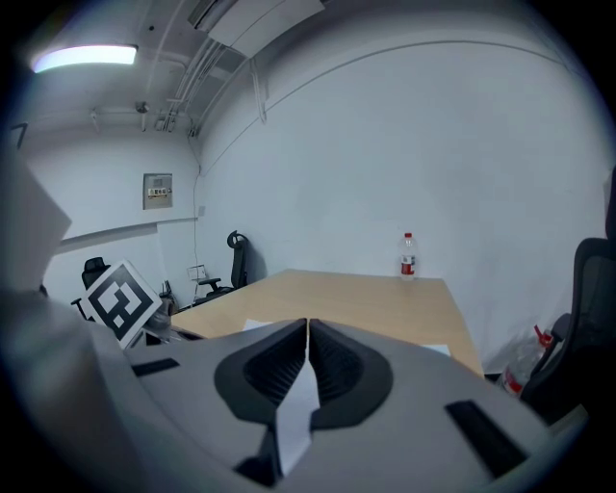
Tell me if the bottle at x=409, y=255 is beyond 30 centimeters from the camera. Reply YES or NO. YES
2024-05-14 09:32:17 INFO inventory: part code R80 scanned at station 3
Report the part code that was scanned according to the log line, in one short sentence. The scanned part code was R80.
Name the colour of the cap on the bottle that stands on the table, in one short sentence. The cap is red.
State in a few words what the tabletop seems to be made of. Light wood or wood laminate
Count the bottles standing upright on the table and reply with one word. One
Looking at this photo, what's the depth of point x=406, y=272? 60.9 centimeters
Estimate depth: point x=419, y=170. 54.3 centimeters
